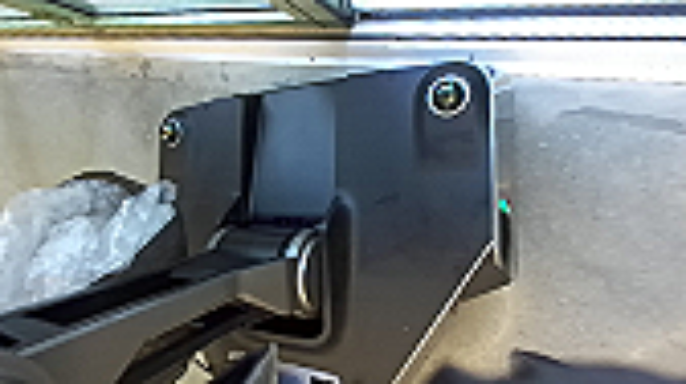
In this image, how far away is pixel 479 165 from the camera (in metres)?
0.475

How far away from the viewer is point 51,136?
4.301ft

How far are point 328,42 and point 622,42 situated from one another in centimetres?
57.9

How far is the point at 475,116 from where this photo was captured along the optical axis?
47.4 centimetres

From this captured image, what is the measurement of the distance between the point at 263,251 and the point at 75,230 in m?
0.216

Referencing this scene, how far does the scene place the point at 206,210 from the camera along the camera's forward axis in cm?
70.7

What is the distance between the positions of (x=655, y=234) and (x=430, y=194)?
447mm

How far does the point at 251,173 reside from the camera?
0.695 meters

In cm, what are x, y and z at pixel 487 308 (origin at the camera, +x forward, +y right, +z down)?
(73.1, 28.9, 23.1)

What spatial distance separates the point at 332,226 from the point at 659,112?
0.584 m

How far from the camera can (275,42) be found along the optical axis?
94.0cm

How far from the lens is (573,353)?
26.99 inches

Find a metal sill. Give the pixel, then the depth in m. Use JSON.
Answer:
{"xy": [573, 42], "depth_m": 0.665}

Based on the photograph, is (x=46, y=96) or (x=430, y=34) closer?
(x=430, y=34)

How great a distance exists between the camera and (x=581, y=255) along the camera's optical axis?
2.212 feet

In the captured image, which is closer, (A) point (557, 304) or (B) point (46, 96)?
(A) point (557, 304)

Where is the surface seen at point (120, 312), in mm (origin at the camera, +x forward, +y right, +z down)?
(265, -159, 87)

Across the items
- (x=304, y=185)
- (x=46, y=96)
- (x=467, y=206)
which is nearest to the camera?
(x=467, y=206)
